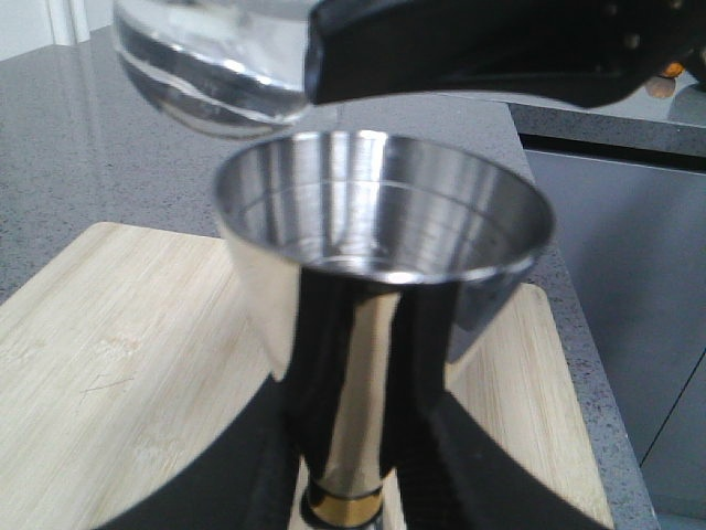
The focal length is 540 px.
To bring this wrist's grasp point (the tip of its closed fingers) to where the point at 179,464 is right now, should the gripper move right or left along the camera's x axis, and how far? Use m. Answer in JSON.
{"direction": "left", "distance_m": 0.065}

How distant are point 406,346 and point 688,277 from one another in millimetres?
890

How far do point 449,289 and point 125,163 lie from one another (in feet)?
1.480

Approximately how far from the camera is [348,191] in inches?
3.83

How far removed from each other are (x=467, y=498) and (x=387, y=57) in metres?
0.067

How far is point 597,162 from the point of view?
0.748 meters

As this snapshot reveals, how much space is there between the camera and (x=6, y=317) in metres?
0.262

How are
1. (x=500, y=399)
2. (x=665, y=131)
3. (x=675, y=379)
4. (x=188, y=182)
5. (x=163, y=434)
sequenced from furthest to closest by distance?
(x=675, y=379), (x=665, y=131), (x=188, y=182), (x=500, y=399), (x=163, y=434)

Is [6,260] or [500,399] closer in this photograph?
[500,399]

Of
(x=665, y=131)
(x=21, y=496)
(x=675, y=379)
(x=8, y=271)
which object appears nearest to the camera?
(x=21, y=496)

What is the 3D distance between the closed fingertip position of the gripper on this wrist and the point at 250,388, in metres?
0.134

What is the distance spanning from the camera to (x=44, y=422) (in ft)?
0.705

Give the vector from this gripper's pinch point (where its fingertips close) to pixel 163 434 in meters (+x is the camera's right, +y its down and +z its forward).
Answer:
(-0.074, 0.042, 0.099)

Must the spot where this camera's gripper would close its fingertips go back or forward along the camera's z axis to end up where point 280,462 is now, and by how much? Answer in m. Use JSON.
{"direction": "back", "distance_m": 0.033}

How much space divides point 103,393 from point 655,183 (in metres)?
0.746

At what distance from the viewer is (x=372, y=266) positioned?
9.9cm

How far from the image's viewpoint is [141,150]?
48.5cm

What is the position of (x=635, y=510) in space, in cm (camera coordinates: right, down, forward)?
(11.6, 11.0, 22.6)

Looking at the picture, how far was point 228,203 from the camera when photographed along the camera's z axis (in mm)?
78

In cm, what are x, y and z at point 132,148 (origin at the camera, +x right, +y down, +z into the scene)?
(-19.6, -8.4, 48.5)

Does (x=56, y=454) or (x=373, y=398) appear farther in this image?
(x=56, y=454)

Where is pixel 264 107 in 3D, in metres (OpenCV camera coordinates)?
(-0.018, -0.027, 0.107)

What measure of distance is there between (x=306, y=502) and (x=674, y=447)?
3.644 feet

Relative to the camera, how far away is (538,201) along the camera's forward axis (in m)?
0.080

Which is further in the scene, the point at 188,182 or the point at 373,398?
the point at 188,182

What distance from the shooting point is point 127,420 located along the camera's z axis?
0.220 m

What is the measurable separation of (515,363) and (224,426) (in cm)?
14.0
